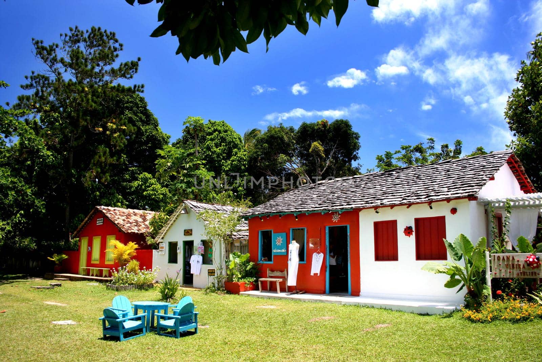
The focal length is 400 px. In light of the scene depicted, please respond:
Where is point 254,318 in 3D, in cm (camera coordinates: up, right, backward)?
(-345, -41, -1015)

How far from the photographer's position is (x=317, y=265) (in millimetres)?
13883

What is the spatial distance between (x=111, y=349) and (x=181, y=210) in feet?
38.9

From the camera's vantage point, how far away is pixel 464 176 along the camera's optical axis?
1207 cm

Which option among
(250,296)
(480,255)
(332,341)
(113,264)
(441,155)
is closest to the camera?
(332,341)

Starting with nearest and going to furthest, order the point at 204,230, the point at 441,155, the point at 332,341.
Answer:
the point at 332,341, the point at 204,230, the point at 441,155

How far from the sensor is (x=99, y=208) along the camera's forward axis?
23781 millimetres

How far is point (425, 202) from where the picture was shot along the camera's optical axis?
11273 millimetres

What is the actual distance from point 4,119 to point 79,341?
15989 mm

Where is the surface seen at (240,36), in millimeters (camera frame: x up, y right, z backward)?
(922, -194, -2584)

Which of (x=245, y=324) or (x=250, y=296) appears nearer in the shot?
(x=245, y=324)

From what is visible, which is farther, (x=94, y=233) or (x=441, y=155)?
(x=441, y=155)

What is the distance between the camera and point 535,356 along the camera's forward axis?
6.10m

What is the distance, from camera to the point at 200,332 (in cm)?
871

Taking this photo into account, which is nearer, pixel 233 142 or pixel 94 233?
pixel 94 233

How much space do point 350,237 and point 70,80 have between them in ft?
67.4

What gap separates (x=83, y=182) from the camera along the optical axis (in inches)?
1040

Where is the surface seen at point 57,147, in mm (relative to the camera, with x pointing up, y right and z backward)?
(2230, -14368, -27156)

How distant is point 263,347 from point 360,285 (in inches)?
249

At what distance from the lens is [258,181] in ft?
108

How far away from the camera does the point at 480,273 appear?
970 cm

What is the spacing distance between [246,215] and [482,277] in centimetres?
901

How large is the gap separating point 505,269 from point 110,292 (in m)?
14.0
